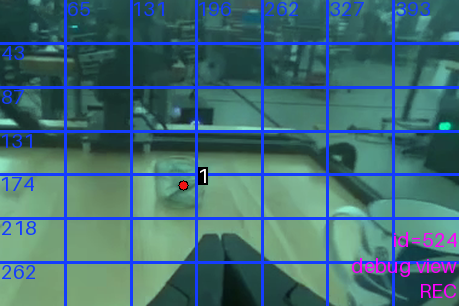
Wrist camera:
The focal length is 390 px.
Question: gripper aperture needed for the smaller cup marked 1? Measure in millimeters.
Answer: 67

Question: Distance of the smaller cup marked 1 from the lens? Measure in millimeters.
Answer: 512

